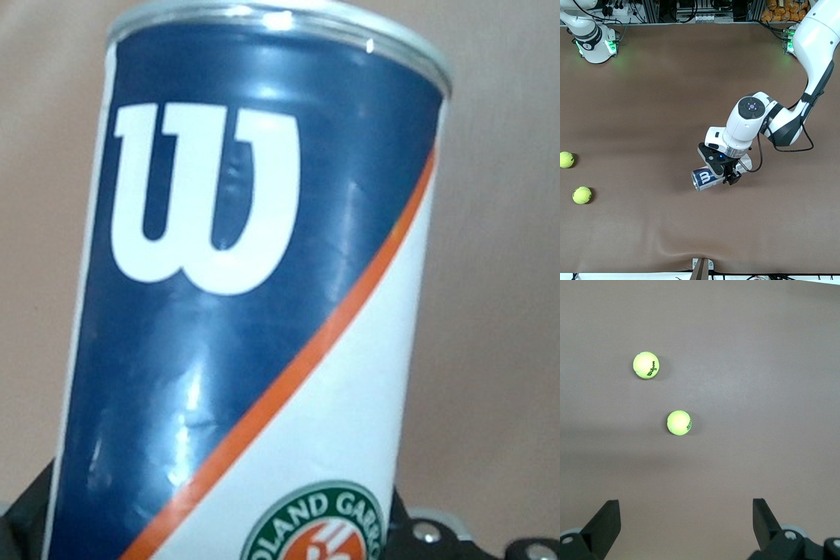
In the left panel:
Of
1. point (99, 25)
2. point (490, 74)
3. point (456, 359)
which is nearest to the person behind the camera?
point (456, 359)

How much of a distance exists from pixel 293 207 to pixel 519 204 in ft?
0.820

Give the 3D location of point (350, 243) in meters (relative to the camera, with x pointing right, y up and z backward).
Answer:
(0.012, 0.006, -0.097)

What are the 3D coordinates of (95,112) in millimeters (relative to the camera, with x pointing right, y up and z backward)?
(-110, 100, -343)

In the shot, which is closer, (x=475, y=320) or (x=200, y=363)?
(x=200, y=363)

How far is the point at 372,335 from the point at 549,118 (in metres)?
0.267

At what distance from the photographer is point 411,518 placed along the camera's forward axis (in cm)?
12.0

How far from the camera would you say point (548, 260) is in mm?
303

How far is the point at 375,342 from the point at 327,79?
0.045 meters

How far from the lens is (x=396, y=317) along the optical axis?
0.345 ft

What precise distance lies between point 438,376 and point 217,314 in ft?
0.753

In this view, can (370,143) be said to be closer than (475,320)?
Yes

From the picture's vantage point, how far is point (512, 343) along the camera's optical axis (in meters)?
0.299

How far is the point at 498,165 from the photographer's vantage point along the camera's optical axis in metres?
0.314

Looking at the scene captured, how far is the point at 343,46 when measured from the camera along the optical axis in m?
0.095

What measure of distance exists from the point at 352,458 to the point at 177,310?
4.0 cm

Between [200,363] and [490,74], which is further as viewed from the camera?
[490,74]

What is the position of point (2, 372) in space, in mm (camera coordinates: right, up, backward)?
(-157, -52, -325)

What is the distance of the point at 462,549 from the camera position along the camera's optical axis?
10.8 centimetres

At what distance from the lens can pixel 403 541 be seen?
11.2cm

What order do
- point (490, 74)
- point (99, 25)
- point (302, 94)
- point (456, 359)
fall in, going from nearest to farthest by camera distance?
point (302, 94)
point (456, 359)
point (490, 74)
point (99, 25)

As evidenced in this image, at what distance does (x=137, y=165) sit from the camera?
98 millimetres
